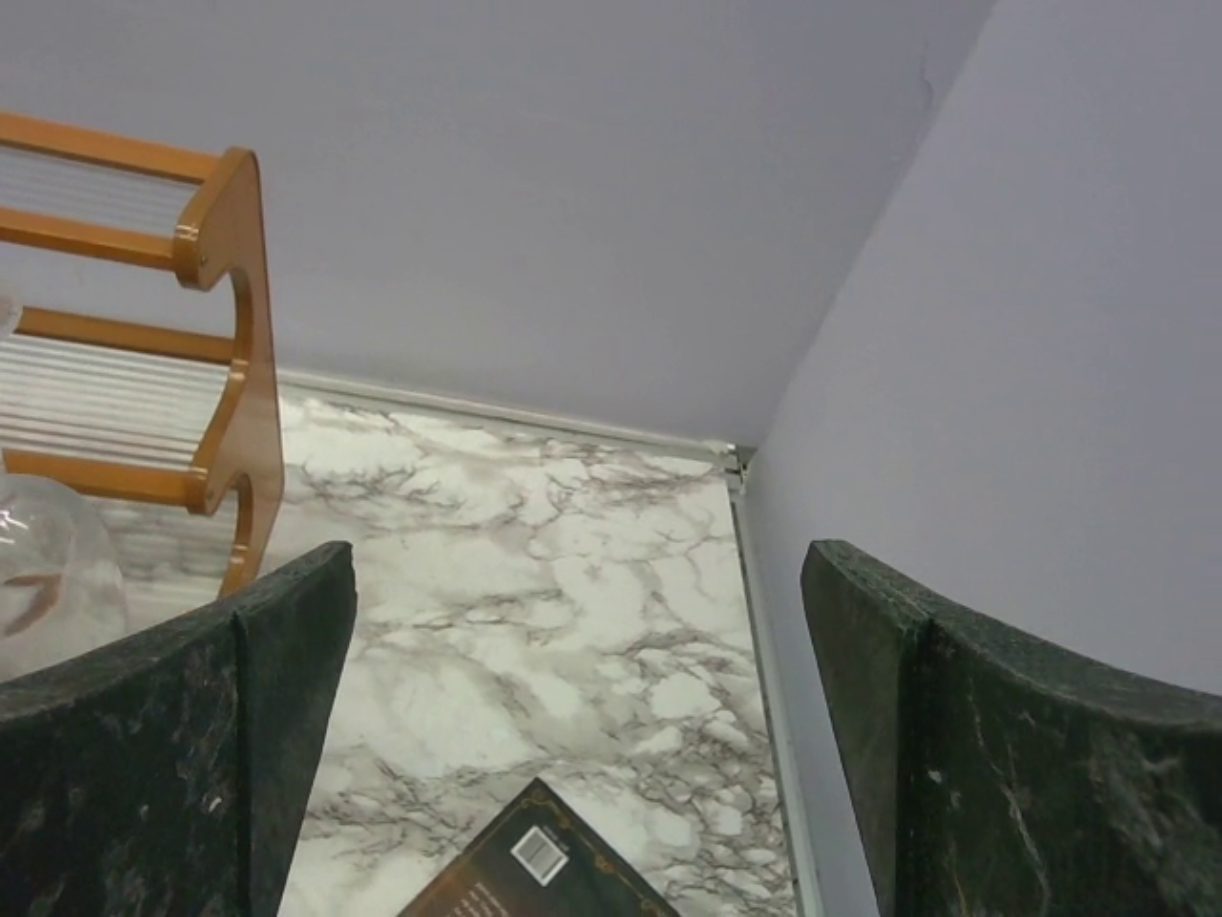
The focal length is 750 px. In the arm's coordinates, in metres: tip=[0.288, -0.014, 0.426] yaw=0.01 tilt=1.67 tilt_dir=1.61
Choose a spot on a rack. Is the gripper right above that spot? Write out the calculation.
Rack: at (235, 440)
Where the gripper would land: below the image
Error right in the image: about -0.174 m
Error up in the image: about 0.258 m
Image right, in the arm's axes = (cos(yaw), sin(yaw)) = (cos(0.01), sin(0.01)) = (1.000, 0.010)
Image up, in the arm's axes = (-sin(yaw), cos(yaw)) = (-0.010, 1.000)
Move = error right * image right + error up * image up = -0.174 * (1.000, 0.010) + 0.258 * (-0.010, 1.000) = (-0.177, 0.256) m
New position = tip + move = (0.288, -0.014) + (-0.177, 0.256) = (0.111, 0.242) m
Distance to move = sqrt((-0.177)^2 + 0.256^2) = 0.311 m
Lined up (within 0.02 m)? 0.311 >= 0.02, so no
